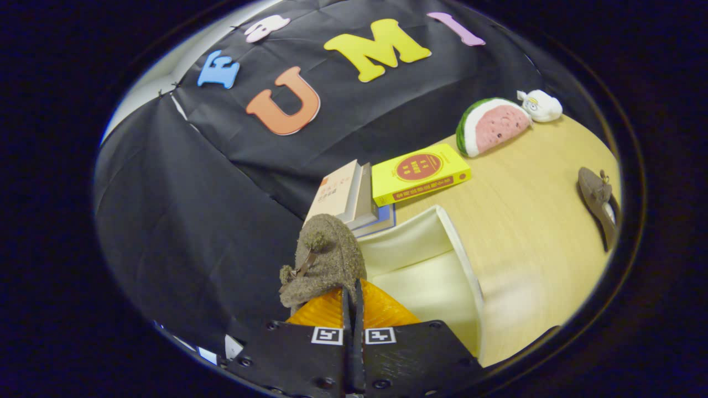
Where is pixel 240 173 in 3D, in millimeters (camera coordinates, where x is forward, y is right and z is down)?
(807, -653, -176)

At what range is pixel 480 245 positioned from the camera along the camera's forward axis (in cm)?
27.5

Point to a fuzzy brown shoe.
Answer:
(323,259)

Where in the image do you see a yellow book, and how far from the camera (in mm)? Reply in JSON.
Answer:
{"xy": [420, 172], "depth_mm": 446}

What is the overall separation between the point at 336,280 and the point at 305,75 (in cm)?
81.4

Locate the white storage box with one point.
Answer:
(442, 259)

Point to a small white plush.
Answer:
(541, 104)

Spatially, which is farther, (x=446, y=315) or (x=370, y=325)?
(x=446, y=315)

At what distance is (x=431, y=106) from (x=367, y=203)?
548 mm

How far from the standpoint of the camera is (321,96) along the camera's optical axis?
600 millimetres

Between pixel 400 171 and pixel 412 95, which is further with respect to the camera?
pixel 412 95

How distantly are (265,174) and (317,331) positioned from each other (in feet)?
3.158

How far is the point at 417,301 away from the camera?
0.855ft

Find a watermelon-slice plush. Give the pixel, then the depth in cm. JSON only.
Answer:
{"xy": [492, 125], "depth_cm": 34.8}

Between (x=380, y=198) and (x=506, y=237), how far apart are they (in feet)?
1.052

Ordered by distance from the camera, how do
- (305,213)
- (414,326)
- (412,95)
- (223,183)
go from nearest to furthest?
1. (414,326)
2. (412,95)
3. (223,183)
4. (305,213)

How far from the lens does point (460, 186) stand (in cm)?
40.9

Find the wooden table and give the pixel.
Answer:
[531, 220]

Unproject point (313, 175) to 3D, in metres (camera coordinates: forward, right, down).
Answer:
(0.845, -0.222, -0.147)

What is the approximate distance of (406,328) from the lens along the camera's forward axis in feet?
0.208

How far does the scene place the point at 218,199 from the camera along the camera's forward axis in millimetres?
673

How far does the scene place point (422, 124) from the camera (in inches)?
25.51

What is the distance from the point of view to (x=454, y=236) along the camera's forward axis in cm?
17.9
